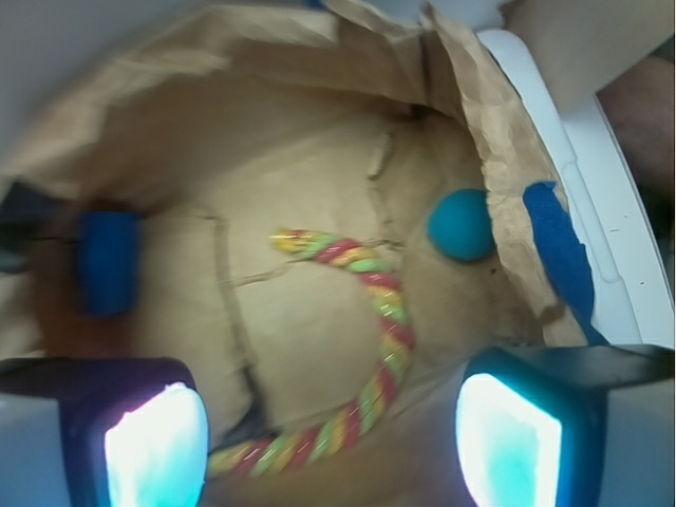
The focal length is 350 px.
So how far away from us is the spot at pixel (467, 78) in this picture? I need it in cm. Number only.
11.3
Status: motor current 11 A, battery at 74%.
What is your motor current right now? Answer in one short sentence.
My motor current is 11 A.
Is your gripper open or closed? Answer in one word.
Open
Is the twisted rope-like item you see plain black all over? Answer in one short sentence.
No, it is striped in red, yellow and green.
So is the teal-blue ball at (462, 224) further from the camera than 40 cm, would you say?
Nope
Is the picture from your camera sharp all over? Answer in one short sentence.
No, parts of it are blurry, especially towards the left side.
what is distance of the spot at pixel (196, 156) to the camera
I need it in cm. Number only.
21.4
As seen in the photo, which lies farther from the camera: the spot at pixel (443, 297) or the spot at pixel (501, 136)?
spot at pixel (443, 297)
